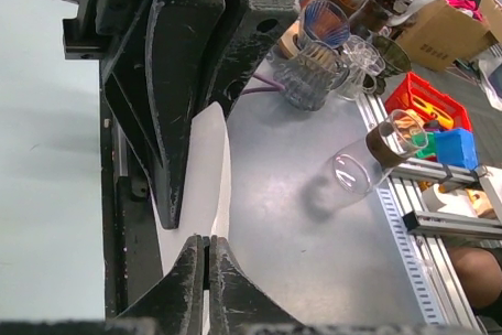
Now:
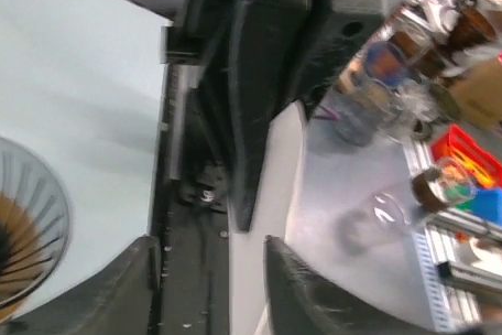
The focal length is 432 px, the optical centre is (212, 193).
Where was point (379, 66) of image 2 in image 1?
[320, 26]
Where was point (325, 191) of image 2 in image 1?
[282, 161]
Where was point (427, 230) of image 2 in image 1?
[391, 184]
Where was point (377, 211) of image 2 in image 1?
[338, 173]
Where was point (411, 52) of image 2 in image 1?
[351, 7]
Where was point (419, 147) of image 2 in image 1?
[374, 101]
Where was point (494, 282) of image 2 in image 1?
[460, 224]
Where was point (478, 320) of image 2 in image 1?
[449, 264]
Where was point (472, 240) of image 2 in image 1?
[435, 186]
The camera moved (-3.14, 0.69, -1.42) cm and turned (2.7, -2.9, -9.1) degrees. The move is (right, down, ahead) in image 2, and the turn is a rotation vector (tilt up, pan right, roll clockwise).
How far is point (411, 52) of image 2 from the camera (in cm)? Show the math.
Match in image 1: (351, 7)
Lens distortion: small
Without the rotation = (351, 7) rotated by (-2.7, 2.9, 9.1) degrees = (399, 53)
Shift in x = 399 - 411 = -12 px
Pixels from centre = 399 - 212 = 187 px
Depth = (focal length · move right - pixels from centre · move ahead) / shift = (432 · (-3.14) - 187 · (-1.42)) / (-12) = (-1356.48 - (-265.54)) / (-12) = -1090.94 / (-12) = 90.9 cm
